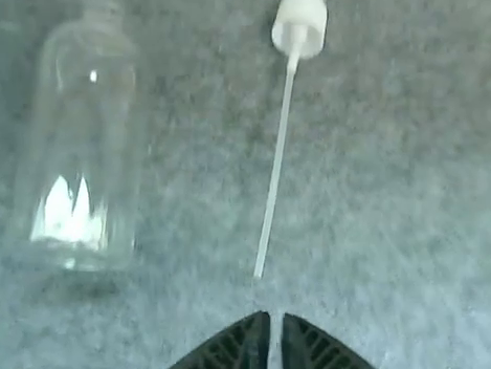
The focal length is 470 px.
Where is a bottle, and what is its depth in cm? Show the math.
Position in the image: (80, 145)
Edge pixels: (29, 123), (140, 136)
Span in the image = √((140 - 29)² + (136 - 123)²) = 112 px
Actual span ≈ 5.0 cm
Depth = focal length × actual span / span in the image = 470 × 5.0 / 112 = 21.0 cm
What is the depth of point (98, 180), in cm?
20.7
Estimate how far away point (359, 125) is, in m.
0.22
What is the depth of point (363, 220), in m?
0.21
